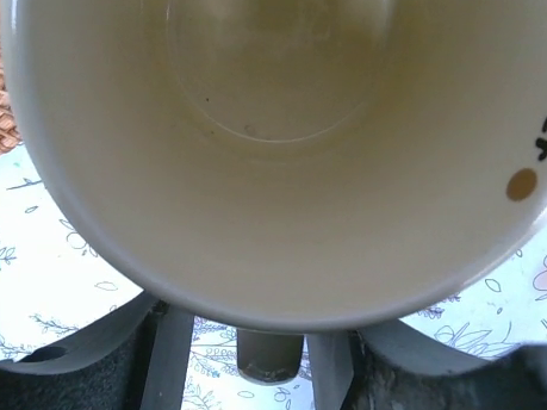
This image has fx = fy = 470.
1. Pixel (120, 397) — depth, in cm?
6.8 cm
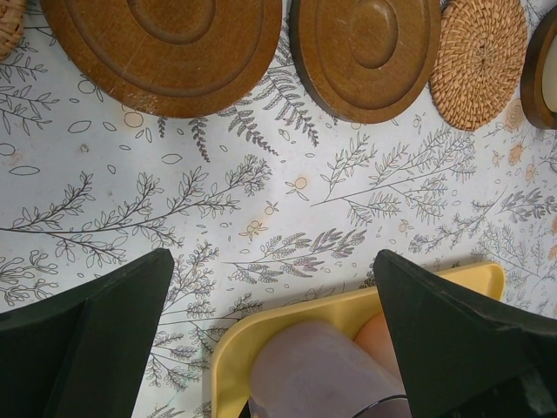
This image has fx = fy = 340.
2. Pixel (152, 142) — depth, in cm?
17.6 cm
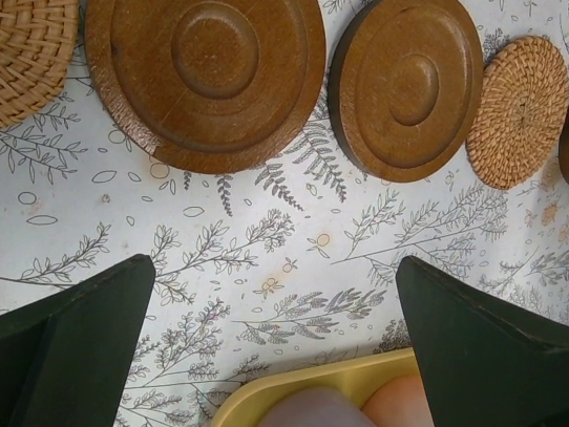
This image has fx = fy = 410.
3. Pixel (290, 349) — depth, in cm?
26.1 cm
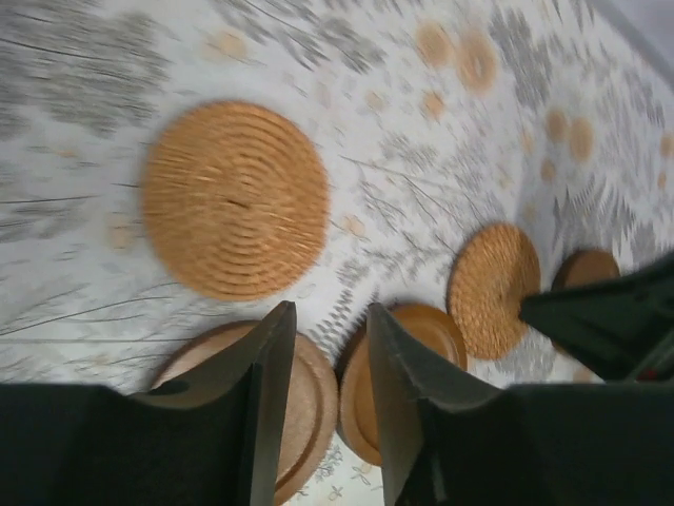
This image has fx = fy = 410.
4. Pixel (229, 138) — depth, in cm?
20.2 cm
